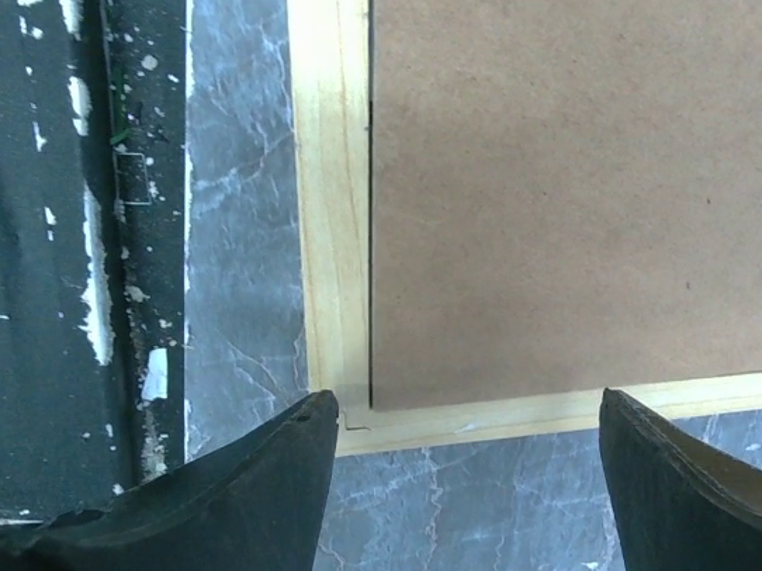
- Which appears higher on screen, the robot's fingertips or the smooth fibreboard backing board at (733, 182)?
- The smooth fibreboard backing board at (733, 182).
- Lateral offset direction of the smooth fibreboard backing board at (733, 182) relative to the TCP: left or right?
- Right.
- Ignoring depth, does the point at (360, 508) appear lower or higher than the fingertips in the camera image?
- Lower.
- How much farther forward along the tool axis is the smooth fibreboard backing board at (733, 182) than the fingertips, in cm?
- 5.9 cm.
